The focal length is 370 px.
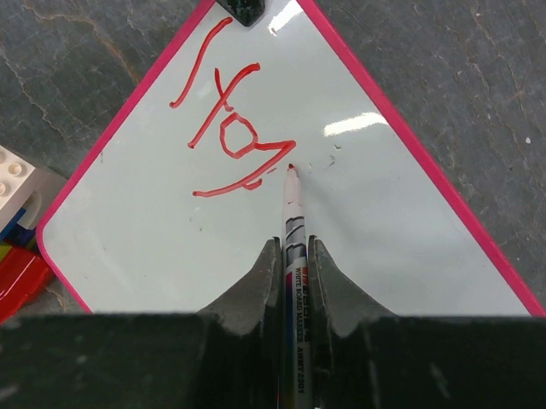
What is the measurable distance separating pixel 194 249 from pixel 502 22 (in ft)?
1.436

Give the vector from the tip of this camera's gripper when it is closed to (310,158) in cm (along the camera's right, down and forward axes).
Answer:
(0.9, -4.0, 3.4)

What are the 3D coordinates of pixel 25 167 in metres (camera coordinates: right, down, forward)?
(-0.169, -0.025, 0.265)

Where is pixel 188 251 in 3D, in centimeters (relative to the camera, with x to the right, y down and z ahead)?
(-5.3, 3.0, 23.7)

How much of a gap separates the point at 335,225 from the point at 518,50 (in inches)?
15.35

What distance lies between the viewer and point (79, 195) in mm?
264

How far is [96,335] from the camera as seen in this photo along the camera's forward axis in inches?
1.38

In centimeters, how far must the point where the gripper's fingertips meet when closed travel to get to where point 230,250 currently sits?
8.1

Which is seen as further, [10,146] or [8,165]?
[10,146]

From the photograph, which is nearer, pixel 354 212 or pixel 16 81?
pixel 354 212

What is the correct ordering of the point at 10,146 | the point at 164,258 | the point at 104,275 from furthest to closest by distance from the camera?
1. the point at 10,146
2. the point at 104,275
3. the point at 164,258

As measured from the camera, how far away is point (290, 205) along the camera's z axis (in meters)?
0.161

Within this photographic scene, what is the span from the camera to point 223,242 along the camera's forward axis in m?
0.223

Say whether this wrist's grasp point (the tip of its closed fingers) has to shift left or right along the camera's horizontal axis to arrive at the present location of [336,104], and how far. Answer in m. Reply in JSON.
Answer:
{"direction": "right", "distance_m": 0.020}

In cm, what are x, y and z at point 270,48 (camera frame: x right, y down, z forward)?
(-0.1, -7.4, 17.5)

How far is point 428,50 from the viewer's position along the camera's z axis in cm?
39.6

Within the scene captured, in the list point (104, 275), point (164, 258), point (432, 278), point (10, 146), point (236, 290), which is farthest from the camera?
point (10, 146)

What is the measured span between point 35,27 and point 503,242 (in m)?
0.508

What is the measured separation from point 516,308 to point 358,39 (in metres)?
0.320

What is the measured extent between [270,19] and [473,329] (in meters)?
0.171

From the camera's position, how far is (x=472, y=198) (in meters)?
0.382

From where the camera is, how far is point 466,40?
1.323 ft

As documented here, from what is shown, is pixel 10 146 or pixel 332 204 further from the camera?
pixel 10 146

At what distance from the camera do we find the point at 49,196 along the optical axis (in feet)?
0.992

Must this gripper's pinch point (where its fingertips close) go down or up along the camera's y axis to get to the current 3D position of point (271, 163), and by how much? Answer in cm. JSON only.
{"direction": "up", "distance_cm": 3.9}

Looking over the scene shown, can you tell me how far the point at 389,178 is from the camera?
169 millimetres
